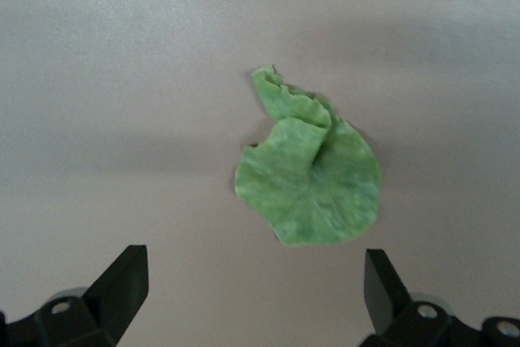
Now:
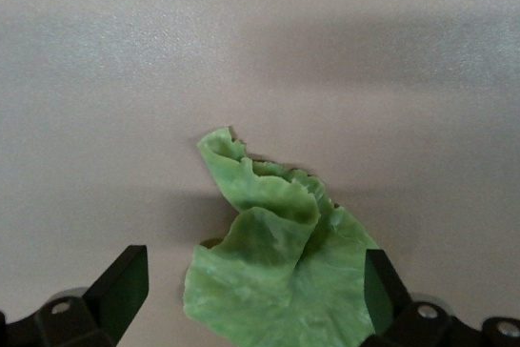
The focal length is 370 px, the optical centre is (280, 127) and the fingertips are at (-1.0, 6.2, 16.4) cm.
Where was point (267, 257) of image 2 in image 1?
[294, 152]
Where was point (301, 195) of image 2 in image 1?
[319, 110]
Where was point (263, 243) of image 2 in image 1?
[292, 142]
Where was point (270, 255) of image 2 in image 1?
[297, 151]
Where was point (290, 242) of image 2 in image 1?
[310, 142]
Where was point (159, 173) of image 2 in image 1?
[221, 96]
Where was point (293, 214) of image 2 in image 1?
[314, 123]
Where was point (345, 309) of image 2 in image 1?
[344, 195]
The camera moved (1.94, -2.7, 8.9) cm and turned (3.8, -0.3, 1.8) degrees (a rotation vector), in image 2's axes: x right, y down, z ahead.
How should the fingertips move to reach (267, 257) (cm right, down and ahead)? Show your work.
In image 1: (294, 152)
Lens distortion: small
Corrected for the turn = (294, 152) rotated by (-3.8, 0.3, -1.8) degrees = (297, 176)
Shift in y = 176 − 257 = -81 px
Pixels from centre = 176 − 127 = 49 px
Depth = (focal length × move down − pixels from centre × move ahead) / shift = (370 × (-2.7) − 49 × 8.9) / (-81) = (-999 − 436.1) / (-81) = -1435.1 / (-81) = 17.7 cm
Right of the camera = (x − centre x) × depth / focal length = (267 − 280) × 17.7 / 370 = -0.6 cm
Down from the camera = (y − centre y) × depth / focal length = (257 − 127) × 17.7 / 370 = 6.2 cm
From the fingertips = (right, down, depth) − fingertips = (-0.6, 6.2, 17.7) − (-1.0, 6.2, 16.4) = (0.4, 0.0, 1.3) cm
Is that point where the fingertips would close? maybe
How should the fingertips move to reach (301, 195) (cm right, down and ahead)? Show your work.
In image 1: (319, 110)
Lens distortion: small
Corrected for the turn = (319, 110) rotated by (-3.8, 0.3, -1.8) degrees = (321, 133)
Shift in y = 133 − 195 = -62 px
Pixels from centre = 133 − 127 = 6 px
Depth = (focal length × move down − pixels from centre × move ahead) / shift = (370 × (-2.7) − 6 × 8.9) / (-62) = (-999 − 53.4) / (-62) = -1052.4 / (-62) = 17.0 cm
Right of the camera = (x − centre x) × depth / focal length = (301 − 280) × 17.0 / 370 = 1.0 cm
Down from the camera = (y − centre y) × depth / focal length = (195 − 127) × 17.0 / 370 = 3.1 cm
From the fingertips = (right, down, depth) − fingertips = (1.0, 3.1, 17.0) − (-1.0, 6.2, 16.4) = (2.0, -3.1, 0.6) cm
Is that point where the fingertips would close? no
